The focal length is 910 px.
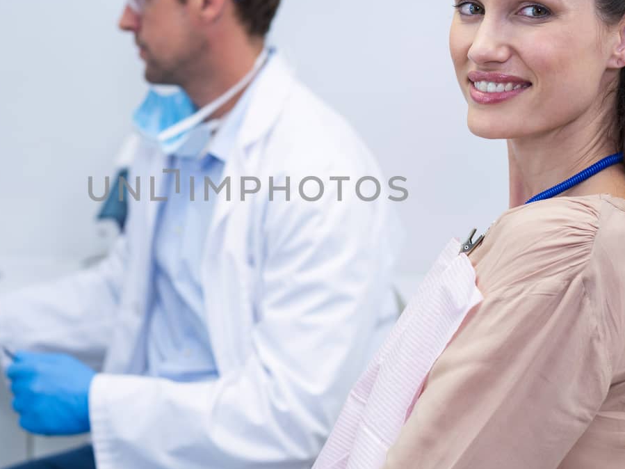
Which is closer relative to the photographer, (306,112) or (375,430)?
(375,430)

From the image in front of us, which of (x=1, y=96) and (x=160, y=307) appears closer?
(x=160, y=307)

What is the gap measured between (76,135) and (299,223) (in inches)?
39.0

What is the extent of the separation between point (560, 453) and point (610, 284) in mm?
146

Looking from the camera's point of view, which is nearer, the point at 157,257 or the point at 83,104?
the point at 157,257

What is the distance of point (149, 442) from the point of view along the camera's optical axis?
1.30m

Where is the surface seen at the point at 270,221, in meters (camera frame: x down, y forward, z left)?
(-0.02, 1.39, 0.07)

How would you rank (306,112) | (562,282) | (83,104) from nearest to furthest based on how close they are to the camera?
(562,282)
(306,112)
(83,104)

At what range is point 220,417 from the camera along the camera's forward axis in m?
1.29

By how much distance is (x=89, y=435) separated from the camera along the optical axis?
196 cm

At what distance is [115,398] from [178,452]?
0.39ft

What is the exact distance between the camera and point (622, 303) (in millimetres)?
782

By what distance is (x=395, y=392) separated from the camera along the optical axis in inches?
34.8

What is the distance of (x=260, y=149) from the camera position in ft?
4.77

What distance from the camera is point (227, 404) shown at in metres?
1.29

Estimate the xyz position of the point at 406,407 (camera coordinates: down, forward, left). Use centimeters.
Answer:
(16, 87, -9)

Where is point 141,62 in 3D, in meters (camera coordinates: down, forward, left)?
(-0.40, 2.10, 0.40)

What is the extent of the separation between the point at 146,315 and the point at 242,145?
0.37 meters

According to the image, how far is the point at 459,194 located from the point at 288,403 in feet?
2.90

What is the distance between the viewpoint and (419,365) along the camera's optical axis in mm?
866

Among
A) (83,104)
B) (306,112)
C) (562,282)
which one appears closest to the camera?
(562,282)

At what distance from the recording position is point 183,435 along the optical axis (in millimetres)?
1290

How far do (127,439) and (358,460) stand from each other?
0.51 metres
